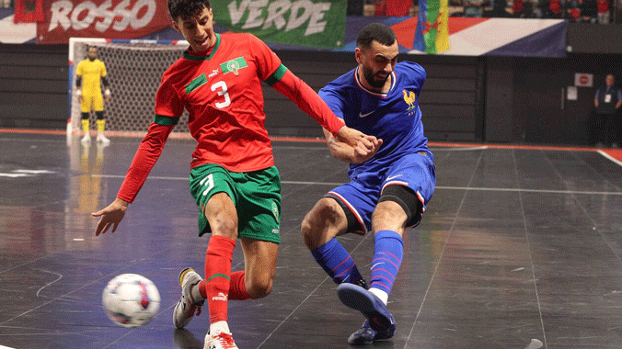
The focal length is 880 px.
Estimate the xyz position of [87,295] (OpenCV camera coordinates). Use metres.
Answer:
(-1.46, 0.79, 5.73)

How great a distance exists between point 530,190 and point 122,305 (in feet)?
31.2

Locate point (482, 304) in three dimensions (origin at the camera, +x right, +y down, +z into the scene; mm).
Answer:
(1122, 851, 5723)

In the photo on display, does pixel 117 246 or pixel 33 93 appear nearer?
pixel 117 246

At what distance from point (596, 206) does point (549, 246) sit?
3484 millimetres

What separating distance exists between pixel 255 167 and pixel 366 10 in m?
21.0

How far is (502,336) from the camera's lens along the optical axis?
4879 mm

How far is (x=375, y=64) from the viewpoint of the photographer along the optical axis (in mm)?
4848

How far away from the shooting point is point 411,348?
15.1 ft

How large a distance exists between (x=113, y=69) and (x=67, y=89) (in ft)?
5.68

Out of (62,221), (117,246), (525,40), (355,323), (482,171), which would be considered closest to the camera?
(355,323)

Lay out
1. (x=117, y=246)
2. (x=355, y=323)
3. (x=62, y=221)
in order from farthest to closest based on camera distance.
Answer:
(x=62, y=221)
(x=117, y=246)
(x=355, y=323)

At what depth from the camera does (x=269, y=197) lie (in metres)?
4.53

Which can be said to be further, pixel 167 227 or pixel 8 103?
pixel 8 103

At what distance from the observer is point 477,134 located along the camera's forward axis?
25.9 metres

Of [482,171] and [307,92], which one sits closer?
[307,92]

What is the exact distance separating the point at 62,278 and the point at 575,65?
21.8 meters

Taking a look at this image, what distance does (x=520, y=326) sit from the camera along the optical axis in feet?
16.8

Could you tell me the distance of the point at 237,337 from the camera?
4.78m

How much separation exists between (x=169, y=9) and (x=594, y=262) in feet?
15.3

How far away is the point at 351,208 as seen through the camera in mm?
4949

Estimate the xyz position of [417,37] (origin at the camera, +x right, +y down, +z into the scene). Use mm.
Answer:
(2900, -3754, 23891)

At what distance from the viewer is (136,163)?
4508 millimetres
